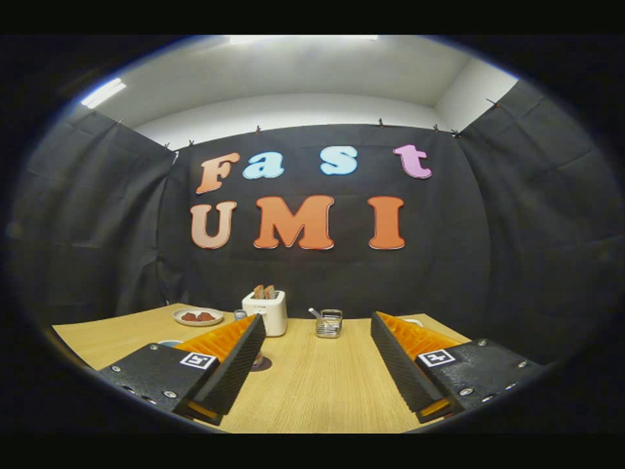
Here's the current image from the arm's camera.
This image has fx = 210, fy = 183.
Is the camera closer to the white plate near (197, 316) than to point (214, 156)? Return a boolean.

True

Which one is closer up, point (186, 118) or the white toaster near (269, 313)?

white toaster near (269, 313)

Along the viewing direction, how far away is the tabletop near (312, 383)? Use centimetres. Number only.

35.5

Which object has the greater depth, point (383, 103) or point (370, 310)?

point (383, 103)

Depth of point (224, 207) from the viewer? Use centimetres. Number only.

101.6

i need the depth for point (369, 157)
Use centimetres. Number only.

96.9

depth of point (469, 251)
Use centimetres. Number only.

83.3

